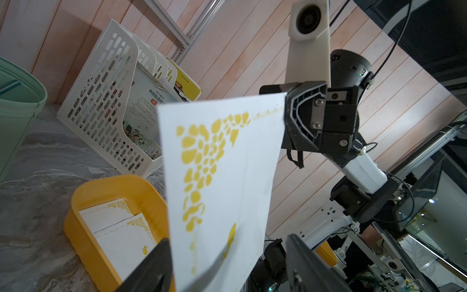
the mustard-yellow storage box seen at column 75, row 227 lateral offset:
Left 23 cm
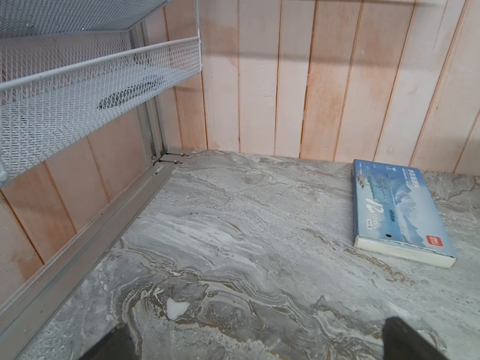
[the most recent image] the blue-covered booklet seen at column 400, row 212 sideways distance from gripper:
Right 18 cm
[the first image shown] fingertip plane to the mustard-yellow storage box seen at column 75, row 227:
11 cm
